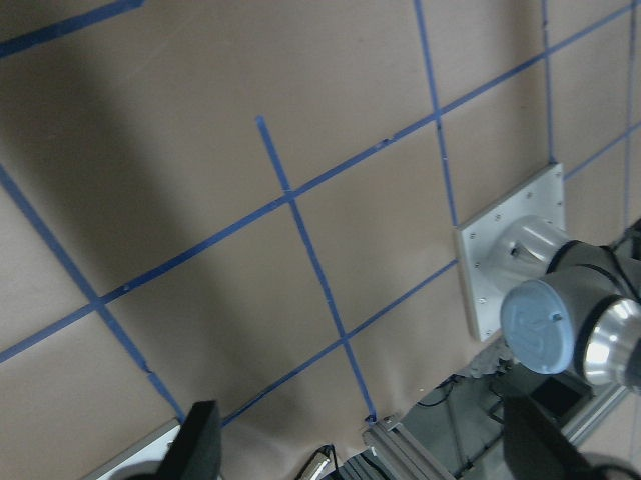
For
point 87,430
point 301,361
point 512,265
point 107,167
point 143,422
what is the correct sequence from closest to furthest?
1. point 107,167
2. point 87,430
3. point 143,422
4. point 301,361
5. point 512,265

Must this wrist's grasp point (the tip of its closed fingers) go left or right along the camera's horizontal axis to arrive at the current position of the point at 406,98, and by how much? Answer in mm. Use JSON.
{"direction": "right", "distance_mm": 95}

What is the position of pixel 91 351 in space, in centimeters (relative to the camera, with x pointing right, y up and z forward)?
(-24.8, -11.8, 49.7)

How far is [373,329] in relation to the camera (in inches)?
28.45

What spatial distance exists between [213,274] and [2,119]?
0.253 m

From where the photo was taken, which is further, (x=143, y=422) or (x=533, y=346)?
(x=533, y=346)

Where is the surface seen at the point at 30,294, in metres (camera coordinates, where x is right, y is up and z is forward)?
(-0.282, -0.051, 0.446)

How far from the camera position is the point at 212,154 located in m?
0.493

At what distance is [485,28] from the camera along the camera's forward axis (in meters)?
0.634

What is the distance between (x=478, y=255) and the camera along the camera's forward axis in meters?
0.778

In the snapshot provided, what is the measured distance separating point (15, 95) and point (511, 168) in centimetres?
68.3

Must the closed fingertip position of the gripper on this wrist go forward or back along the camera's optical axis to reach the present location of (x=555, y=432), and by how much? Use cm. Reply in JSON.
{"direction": "back", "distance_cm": 3.9}

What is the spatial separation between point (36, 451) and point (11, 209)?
27.5cm

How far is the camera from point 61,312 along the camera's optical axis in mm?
467

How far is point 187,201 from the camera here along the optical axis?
0.496 metres

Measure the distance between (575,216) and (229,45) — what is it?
767 mm

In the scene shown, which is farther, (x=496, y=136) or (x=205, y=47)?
(x=496, y=136)

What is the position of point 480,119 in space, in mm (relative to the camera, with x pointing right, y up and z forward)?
(232, 182, 688)

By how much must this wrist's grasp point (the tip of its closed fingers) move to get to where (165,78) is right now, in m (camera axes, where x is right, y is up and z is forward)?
(-0.163, 0.214, 0.283)

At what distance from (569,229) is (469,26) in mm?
504

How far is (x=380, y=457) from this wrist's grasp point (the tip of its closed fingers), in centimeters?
68.9

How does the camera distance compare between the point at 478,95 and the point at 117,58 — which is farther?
the point at 478,95

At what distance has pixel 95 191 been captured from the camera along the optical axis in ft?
1.459

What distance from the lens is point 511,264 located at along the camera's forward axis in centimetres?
77.7

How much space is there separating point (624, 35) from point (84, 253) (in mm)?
919

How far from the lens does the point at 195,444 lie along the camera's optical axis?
120 mm

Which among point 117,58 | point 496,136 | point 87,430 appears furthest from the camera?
point 496,136
